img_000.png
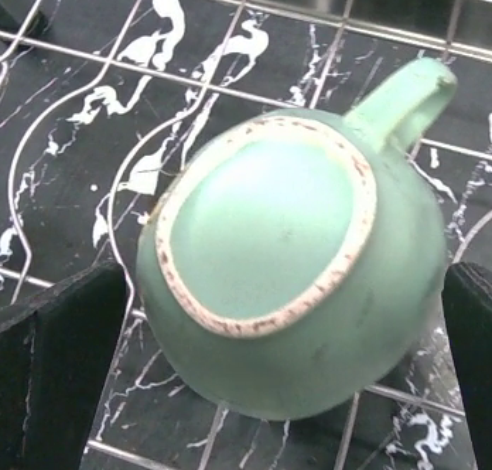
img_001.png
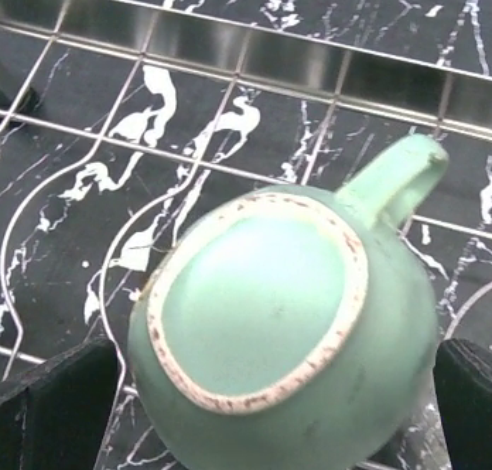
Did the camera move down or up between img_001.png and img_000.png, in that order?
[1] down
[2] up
1
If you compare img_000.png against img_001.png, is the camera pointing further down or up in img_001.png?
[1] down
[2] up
2
